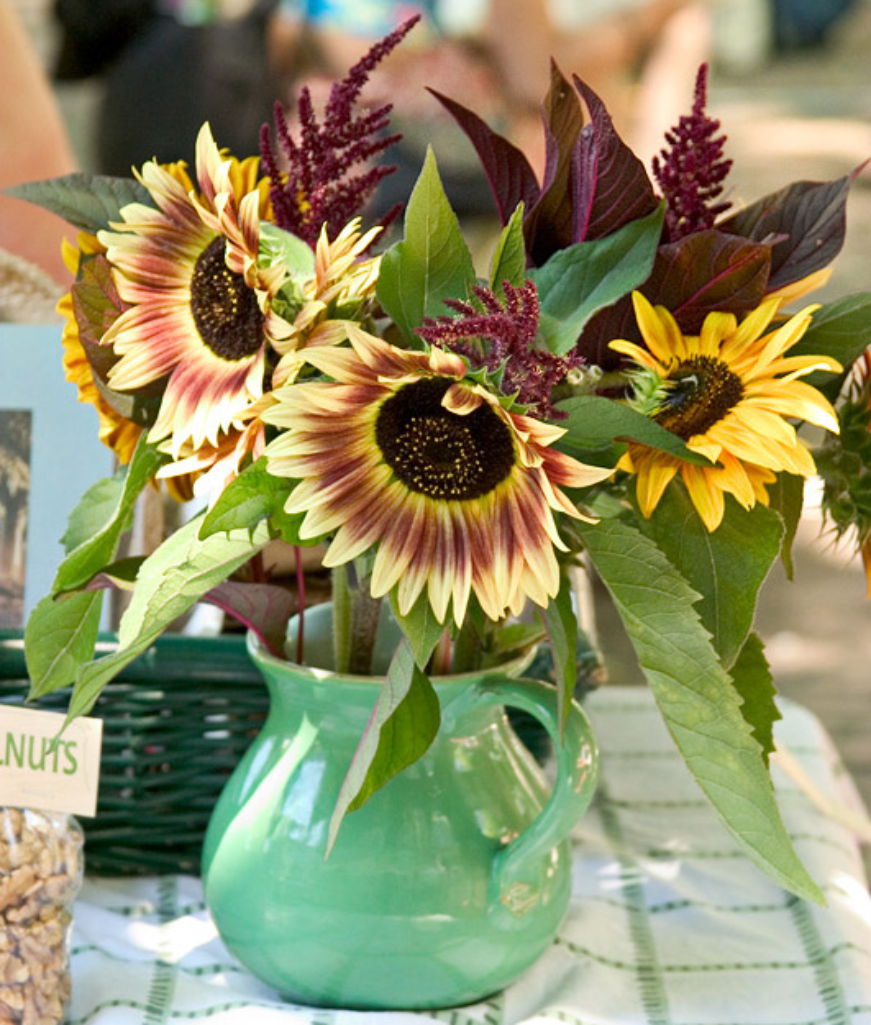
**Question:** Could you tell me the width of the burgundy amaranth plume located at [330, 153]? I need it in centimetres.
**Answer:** Approx. 6.5 centimetres

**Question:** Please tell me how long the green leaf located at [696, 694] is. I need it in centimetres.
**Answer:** Approx. 16.9 centimetres

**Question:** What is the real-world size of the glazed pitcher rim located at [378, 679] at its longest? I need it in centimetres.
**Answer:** Approx. 12.7 centimetres

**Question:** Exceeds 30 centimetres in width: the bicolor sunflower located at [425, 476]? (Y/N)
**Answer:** N

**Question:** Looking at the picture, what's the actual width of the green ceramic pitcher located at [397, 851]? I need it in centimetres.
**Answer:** Approx. 18.5 centimetres

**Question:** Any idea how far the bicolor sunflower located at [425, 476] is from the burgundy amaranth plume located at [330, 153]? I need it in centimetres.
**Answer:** Approx. 14.4 centimetres

